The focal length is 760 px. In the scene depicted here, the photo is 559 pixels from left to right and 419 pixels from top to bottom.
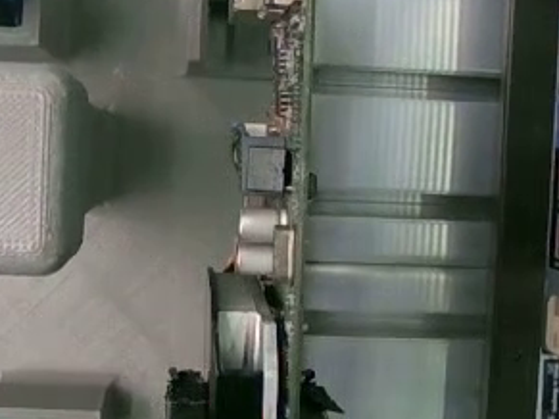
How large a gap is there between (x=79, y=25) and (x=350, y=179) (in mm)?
101

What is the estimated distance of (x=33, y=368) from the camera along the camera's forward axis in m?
0.24

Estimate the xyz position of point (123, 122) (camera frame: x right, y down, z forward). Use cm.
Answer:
(-4.9, -2.8, 23.6)

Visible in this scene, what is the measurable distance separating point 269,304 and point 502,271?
12.9cm

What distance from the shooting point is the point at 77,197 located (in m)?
0.10

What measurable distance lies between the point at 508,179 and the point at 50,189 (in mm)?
175

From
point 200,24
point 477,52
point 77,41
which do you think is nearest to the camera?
point 200,24

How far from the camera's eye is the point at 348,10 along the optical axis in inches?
9.79

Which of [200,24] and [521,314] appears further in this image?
[521,314]

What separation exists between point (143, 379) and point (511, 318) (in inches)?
4.66

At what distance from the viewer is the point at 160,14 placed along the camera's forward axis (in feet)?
0.77

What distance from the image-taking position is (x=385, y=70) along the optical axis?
252mm

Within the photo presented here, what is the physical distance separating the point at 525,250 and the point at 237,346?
14.2cm

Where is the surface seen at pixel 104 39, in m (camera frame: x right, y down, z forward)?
(-0.055, -0.054, 0.233)

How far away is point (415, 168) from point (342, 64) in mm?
42

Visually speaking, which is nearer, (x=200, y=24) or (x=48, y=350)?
(x=200, y=24)

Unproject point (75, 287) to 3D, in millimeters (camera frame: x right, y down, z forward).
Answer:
(-65, 25, 239)

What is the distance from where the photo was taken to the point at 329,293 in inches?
10.08

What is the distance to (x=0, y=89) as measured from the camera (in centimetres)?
9.7

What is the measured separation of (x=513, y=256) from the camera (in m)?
0.24

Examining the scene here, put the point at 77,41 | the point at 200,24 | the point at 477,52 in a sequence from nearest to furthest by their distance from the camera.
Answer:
the point at 200,24
the point at 77,41
the point at 477,52

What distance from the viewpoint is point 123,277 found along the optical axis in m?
0.24

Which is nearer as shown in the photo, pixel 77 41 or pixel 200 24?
pixel 200 24
